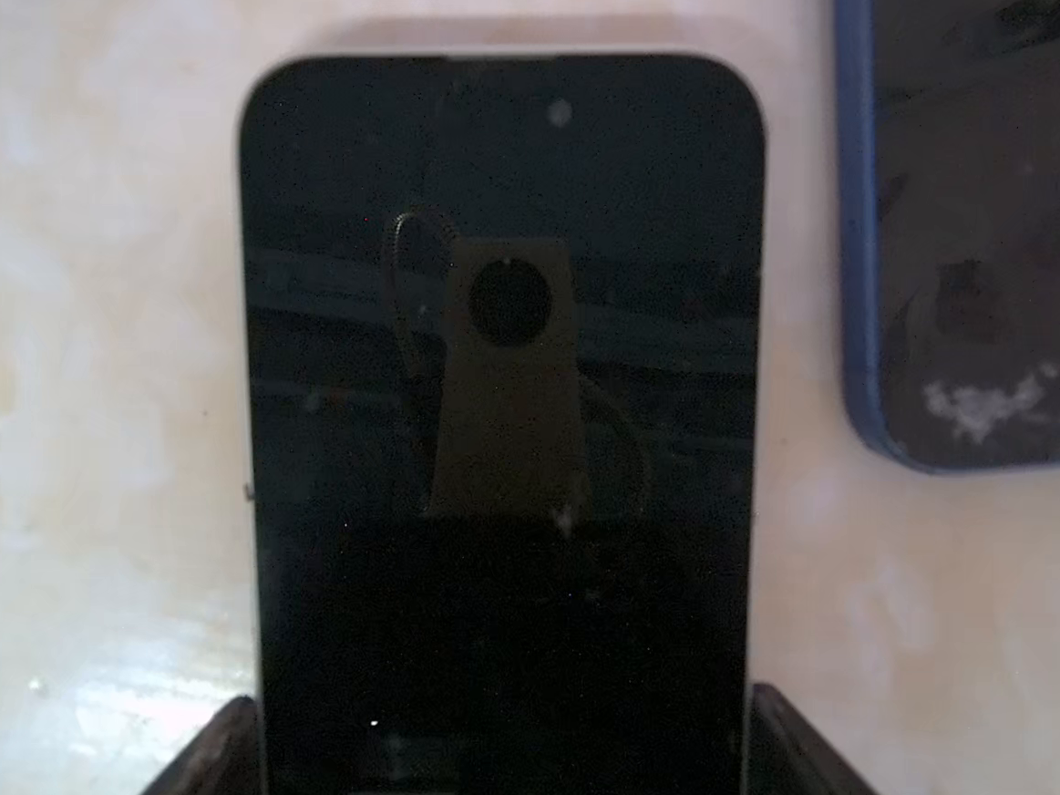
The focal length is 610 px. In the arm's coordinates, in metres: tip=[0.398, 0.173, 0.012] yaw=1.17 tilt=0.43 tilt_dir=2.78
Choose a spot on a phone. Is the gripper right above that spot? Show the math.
Phone: at (505, 216)
Spot straight below the gripper: (493, 724)
Error right in the image ≈ 0.002 m
Error up in the image ≈ 0.070 m
Image right, in the arm's axes = (cos(yaw), sin(yaw)) = (cos(1.17), sin(1.17)) = (0.390, 0.921)
Image up, in the arm's axes = (-sin(yaw), cos(yaw)) = (-0.921, 0.390)
Move = error right × image right + error up × image up = 0.002 × (0.390, 0.921) + 0.070 × (-0.921, 0.390) = (-0.064, 0.029) m
Goal = tip + move = (0.398, 0.173) + (-0.064, 0.029) = (0.334, 0.202) m
Length of the move = √((-0.064)² + 0.029²) = 0.070 m
Lined up (within 0.02 m)? 0.070 ≥ 0.02, so no
